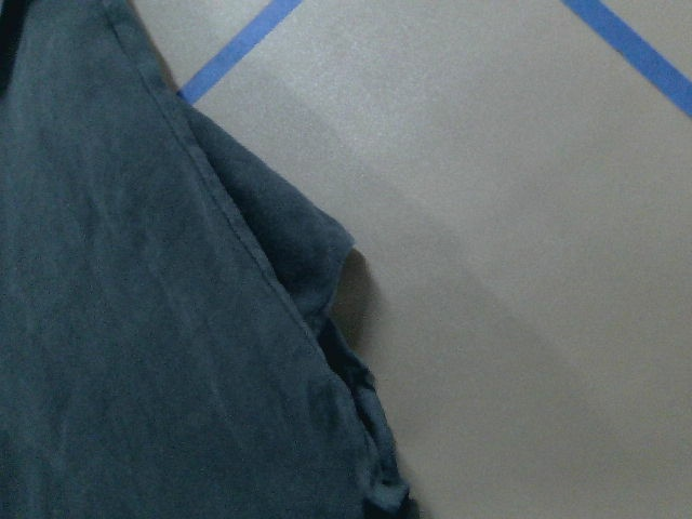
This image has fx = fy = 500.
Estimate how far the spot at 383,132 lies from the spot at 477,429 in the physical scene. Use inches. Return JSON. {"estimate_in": 4.7}
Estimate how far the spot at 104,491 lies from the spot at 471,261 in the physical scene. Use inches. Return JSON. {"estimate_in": 6.7}
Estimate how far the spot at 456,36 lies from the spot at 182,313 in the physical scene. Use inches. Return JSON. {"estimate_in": 6.1}
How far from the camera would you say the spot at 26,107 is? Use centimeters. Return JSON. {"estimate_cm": 22.0}
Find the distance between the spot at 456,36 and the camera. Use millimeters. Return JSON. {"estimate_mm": 200}
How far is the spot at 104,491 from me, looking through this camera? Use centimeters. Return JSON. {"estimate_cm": 19.8}
